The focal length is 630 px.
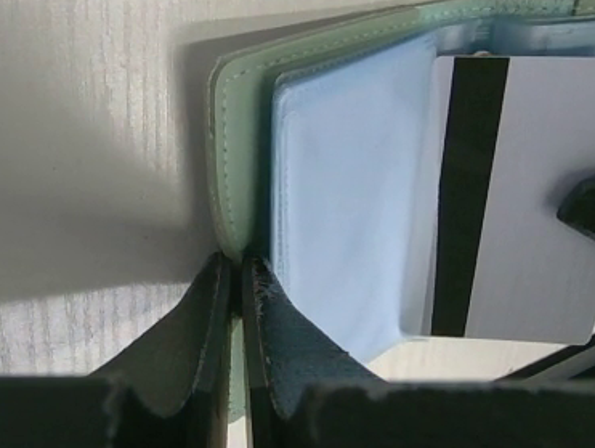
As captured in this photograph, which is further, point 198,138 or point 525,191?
point 525,191

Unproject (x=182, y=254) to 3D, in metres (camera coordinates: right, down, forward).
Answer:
(-0.028, 0.007, 0.145)

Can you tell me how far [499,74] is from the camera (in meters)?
0.152

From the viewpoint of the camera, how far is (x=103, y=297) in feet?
0.456

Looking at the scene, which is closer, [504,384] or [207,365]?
[504,384]

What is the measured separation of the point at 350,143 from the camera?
0.470 ft

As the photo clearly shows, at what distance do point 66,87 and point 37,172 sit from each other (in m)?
0.018

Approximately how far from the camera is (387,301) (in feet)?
0.585

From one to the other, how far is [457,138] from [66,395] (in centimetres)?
14.2

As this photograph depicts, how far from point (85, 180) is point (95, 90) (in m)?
0.019

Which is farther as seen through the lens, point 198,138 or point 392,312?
point 392,312

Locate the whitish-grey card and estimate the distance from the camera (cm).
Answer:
[552, 185], 16.5 cm

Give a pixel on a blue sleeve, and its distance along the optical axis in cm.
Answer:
(344, 203), 15.0 cm

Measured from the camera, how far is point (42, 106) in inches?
4.37

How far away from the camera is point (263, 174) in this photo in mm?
137

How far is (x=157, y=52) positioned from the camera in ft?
0.388

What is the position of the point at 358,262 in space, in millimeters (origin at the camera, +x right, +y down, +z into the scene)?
(15, 10, 163)

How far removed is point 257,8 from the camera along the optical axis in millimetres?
126

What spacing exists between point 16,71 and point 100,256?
0.045 meters
